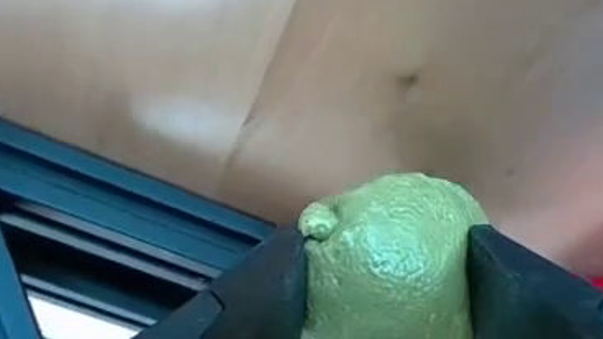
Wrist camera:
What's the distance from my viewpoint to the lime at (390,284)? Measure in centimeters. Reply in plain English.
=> The lime at (390,284) lies at roughly 9.4 centimeters from the camera.
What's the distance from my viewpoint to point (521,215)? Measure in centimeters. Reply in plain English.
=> Point (521,215) lies at roughly 15.1 centimeters from the camera.
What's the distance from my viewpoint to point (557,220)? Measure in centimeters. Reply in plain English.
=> Point (557,220) lies at roughly 14.9 centimeters from the camera.
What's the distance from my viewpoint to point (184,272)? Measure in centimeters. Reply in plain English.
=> Point (184,272) lies at roughly 17.2 centimeters from the camera.
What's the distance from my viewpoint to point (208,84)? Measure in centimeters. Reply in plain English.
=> Point (208,84) lies at roughly 13.7 centimeters from the camera.
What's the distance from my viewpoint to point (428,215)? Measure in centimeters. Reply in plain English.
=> Point (428,215) lies at roughly 9.9 centimeters from the camera.
